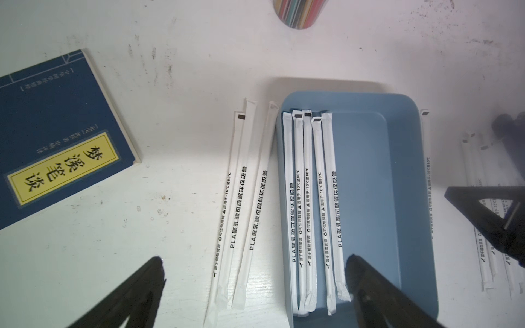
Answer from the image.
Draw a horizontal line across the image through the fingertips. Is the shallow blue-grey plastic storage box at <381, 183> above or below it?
Above.
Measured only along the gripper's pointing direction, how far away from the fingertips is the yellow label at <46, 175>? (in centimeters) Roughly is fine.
Roughly 9 cm.
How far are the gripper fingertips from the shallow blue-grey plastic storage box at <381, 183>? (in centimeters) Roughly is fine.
Roughly 24 cm.
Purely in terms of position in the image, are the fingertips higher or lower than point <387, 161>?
Lower.
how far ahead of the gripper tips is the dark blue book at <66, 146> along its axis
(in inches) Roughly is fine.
Roughly 4 in.
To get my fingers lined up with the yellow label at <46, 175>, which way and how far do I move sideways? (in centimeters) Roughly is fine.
Left 21 cm.
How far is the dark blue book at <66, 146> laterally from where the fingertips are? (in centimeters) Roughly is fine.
Left 20 cm.
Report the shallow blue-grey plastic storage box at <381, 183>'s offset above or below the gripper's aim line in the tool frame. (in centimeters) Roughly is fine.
Down 6 cm.
